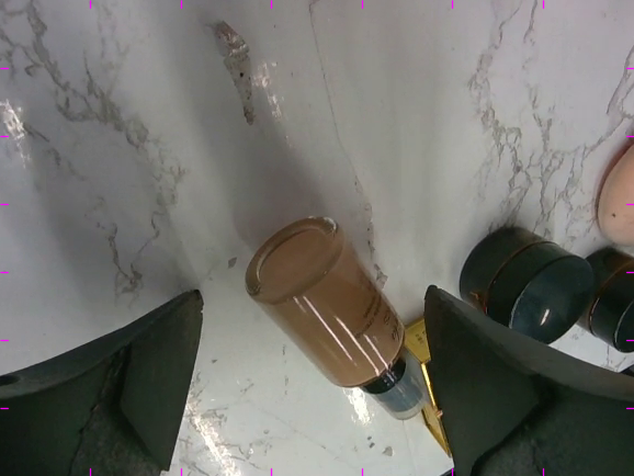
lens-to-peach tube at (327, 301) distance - 5 inches
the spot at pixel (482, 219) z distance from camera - 7 inches
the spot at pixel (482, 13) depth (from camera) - 6 inches
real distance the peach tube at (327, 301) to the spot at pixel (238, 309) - 2 inches
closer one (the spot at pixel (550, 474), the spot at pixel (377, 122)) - the spot at pixel (550, 474)
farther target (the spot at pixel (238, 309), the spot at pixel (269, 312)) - the spot at pixel (238, 309)
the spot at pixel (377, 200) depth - 6 inches
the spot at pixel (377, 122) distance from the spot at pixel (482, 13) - 2 inches
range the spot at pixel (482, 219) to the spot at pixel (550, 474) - 5 inches
